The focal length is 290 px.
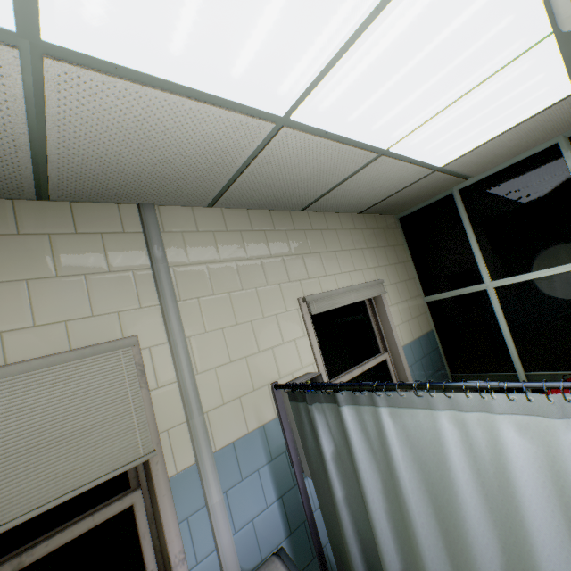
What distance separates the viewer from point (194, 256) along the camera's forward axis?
6.84 feet

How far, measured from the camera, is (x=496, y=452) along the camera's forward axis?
98 centimetres

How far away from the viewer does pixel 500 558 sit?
1031 mm

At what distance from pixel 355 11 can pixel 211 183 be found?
1186 millimetres

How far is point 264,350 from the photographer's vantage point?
7.35 feet

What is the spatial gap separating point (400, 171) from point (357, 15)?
1.73m

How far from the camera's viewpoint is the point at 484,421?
39.5 inches

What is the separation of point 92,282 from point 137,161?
0.74 metres

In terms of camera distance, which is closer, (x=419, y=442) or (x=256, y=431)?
(x=419, y=442)

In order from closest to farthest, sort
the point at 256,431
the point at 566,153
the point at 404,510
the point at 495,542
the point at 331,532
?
the point at 495,542, the point at 404,510, the point at 331,532, the point at 256,431, the point at 566,153

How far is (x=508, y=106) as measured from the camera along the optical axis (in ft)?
6.51

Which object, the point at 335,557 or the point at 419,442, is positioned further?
the point at 335,557

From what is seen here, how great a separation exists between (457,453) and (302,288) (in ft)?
5.77

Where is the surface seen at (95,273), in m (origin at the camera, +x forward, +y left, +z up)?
(1.68, 1.12, 0.07)

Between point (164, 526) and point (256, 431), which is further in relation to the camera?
point (256, 431)

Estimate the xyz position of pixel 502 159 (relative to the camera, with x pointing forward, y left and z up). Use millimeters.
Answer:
(3021, -2299, 1336)

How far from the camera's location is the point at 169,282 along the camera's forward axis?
1875 millimetres

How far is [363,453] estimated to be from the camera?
1402 millimetres

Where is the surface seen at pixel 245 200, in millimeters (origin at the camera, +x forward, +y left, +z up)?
(2289, 318, 683)

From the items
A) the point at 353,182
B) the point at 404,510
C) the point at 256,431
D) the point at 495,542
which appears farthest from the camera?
the point at 353,182

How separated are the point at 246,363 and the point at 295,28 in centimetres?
189

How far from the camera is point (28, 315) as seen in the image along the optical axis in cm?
145

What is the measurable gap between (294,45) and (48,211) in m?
1.56
